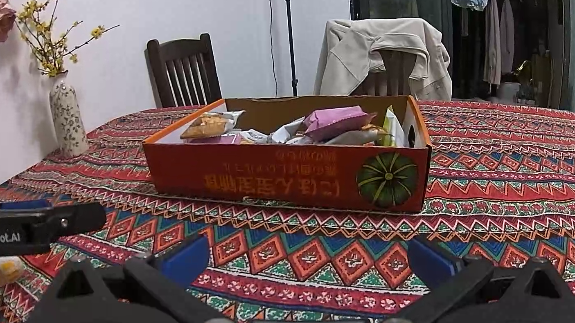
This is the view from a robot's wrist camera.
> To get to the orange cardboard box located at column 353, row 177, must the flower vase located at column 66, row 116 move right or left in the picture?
Right.
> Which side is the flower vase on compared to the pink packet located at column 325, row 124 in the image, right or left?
Left.
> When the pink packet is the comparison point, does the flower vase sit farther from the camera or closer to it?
Farther.
